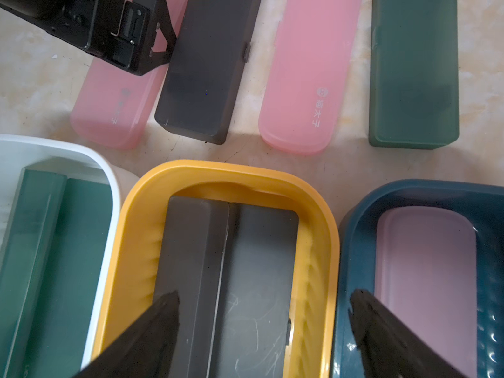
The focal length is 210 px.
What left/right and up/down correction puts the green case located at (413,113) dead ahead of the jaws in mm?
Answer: Right 137 millimetres, up 57 millimetres.
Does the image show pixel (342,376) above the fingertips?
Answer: No.
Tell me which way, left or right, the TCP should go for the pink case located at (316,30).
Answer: Right.
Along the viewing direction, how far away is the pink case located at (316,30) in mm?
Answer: 226 millimetres.
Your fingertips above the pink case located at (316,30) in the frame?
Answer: No.
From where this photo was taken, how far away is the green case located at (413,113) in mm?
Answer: 201 millimetres.
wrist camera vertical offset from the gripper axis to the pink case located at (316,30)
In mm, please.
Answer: Up 126 millimetres.
